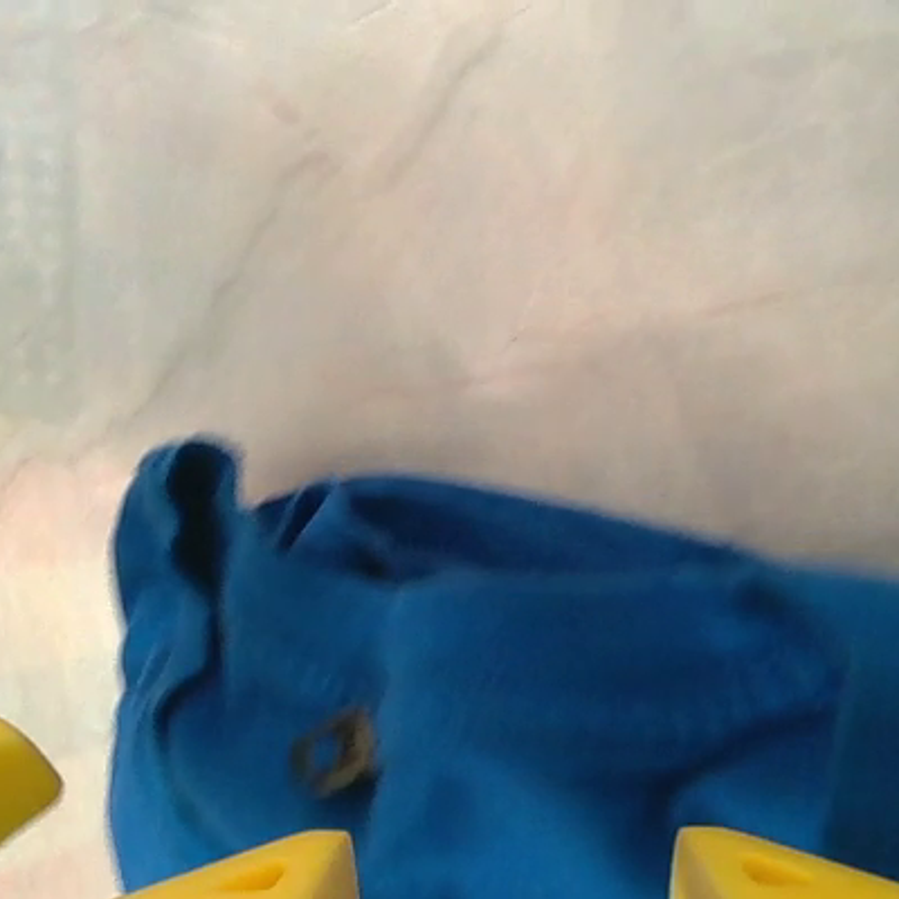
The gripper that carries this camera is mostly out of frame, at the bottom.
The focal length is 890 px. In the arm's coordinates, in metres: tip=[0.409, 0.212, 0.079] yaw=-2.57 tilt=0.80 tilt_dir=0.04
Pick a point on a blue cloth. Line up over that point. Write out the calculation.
Blue cloth: pixel (585, 684)
Going straight down, the gripper lands at: (687, 781)
Error right in the image ≈ -0.014 m
Error up in the image ≈ 0.013 m
Image right, in the arm's axes = (cos(yaw), sin(yaw)) = (cos(-2.57), sin(-2.57)) = (-0.841, -0.541)
Image up, in the arm's axes = (-sin(yaw), cos(yaw)) = (0.541, -0.841)
Move = error right * image right + error up * image up = -0.014 * (-0.841, -0.541) + 0.013 * (0.541, -0.841) = (0.019, -0.003) m
Target = tip + move = (0.409, 0.212) + (0.019, -0.003) = (0.428, 0.209) m
Distance to move = sqrt(0.019^2 + (-0.003)^2) = 0.019 m
Lined up already (within 0.02 m)? 0.019 < 0.02, so yes
